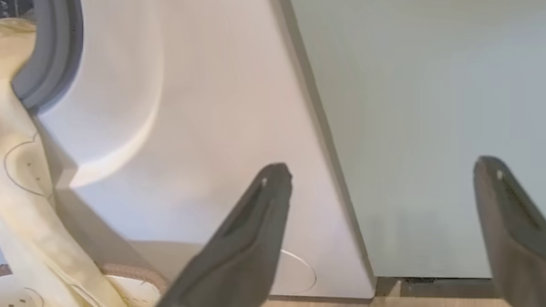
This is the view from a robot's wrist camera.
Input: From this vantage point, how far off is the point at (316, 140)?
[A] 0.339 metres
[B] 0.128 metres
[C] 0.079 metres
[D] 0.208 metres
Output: A
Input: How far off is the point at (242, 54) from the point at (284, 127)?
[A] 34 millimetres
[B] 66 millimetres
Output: B
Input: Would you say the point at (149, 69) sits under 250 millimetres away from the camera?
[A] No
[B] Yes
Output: A
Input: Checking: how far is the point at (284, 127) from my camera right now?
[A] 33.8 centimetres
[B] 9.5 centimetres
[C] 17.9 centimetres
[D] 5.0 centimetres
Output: A
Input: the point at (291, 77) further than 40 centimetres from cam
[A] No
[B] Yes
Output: A
